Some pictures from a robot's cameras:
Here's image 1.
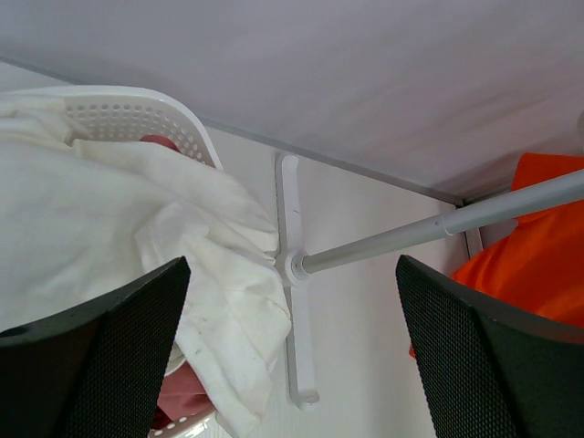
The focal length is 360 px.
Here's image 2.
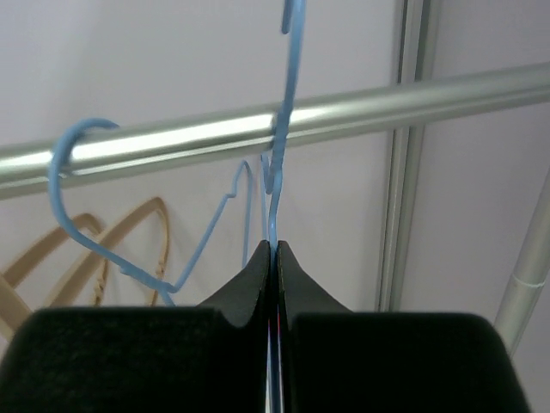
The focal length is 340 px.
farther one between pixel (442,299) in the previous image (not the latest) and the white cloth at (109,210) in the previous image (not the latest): the white cloth at (109,210) in the previous image (not the latest)
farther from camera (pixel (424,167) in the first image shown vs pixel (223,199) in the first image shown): pixel (424,167) in the first image shown
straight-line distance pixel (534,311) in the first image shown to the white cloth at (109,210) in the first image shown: 0.702 metres
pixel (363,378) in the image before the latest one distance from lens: 0.548 metres
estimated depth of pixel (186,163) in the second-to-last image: 0.376 metres
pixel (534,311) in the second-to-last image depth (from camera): 0.640 metres
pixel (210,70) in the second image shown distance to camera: 0.322 metres
